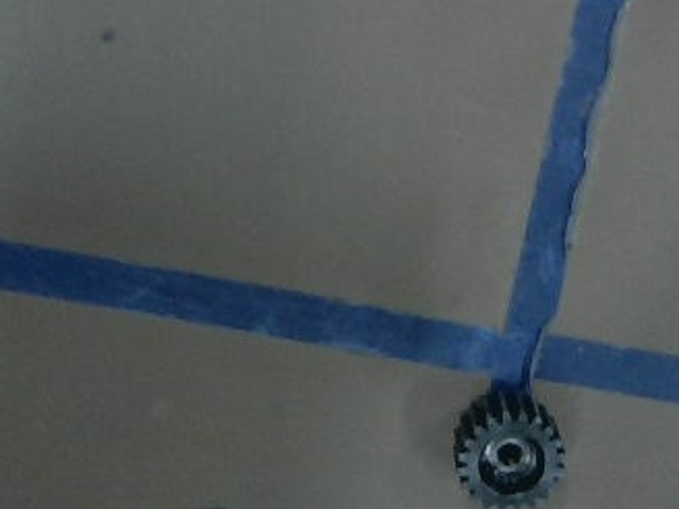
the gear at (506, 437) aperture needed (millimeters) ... 21
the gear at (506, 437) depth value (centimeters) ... 19.1
